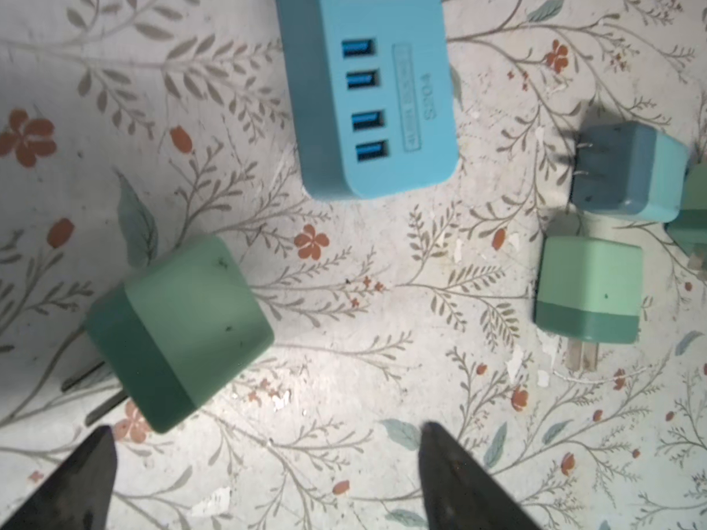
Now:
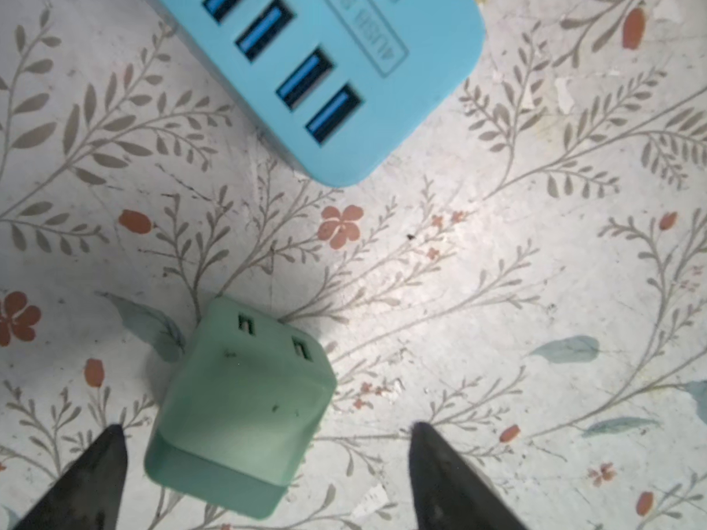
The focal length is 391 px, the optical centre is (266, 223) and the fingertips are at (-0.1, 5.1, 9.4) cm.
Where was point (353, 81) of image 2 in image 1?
[389, 141]
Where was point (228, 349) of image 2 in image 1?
[223, 260]
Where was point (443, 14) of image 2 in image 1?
[442, 143]
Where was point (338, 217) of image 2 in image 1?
[312, 236]
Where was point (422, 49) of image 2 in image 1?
[426, 152]
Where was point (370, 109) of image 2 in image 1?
[390, 163]
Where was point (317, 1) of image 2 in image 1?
[393, 88]
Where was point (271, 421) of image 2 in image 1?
[218, 337]
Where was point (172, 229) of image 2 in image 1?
[203, 164]
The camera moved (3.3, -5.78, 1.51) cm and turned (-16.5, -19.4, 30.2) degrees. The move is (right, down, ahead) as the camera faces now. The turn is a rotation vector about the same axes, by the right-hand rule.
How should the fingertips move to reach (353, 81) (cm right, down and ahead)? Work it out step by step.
In image 1: (389, 141)
Lens distortion: small
Corrected for the turn = (389, 141) rotated by (16.5, 19.4, -30.2) degrees = (467, -124)
Shift in y = -124 - 81 = -205 px
Pixels from centre = -124 - 223 = -347 px
Depth = (focal length * move down - pixels from centre * move ahead) / shift = (391 * (-5.78) - (-347) * 1.51) / (-205) = (-2259.98 - (-523.97)) / (-205) = -1736.01 / (-205) = 8.5 cm
Right of the camera ~ 1.9 cm
Down from the camera ~ -2.9 cm
From the fingertips = (right, down, depth) - fingertips = (1.9, -2.9, 8.5) - (-0.1, 5.1, 9.4) = (2.0, -8.0, -0.9) cm
Between the fingers? no
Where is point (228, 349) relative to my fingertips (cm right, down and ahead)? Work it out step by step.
In image 1: (223, 260)
Lens distortion: small
Corrected for the turn = (223, 260) rotated by (16.5, 19.4, -30.2) degrees = (347, 132)
Shift in y = 132 - 349 = -217 px
Pixels from centre = 132 - 223 = -91 px
Depth = (focal length * move down - pixels from centre * move ahead) / shift = (391 * (-5.78) - (-91) * 1.51) / (-217) = (-2259.98 - (-137.41)) / (-217) = -2122.57 / (-217) = 9.8 cm
Right of the camera ~ -1.0 cm
Down from the camera ~ 2.9 cm
From the fingertips = (right, down, depth) - fingertips = (-1.0, 2.9, 9.8) - (-0.1, 5.1, 9.4) = (-0.9, -2.2, 0.4) cm
Between the fingers? maybe
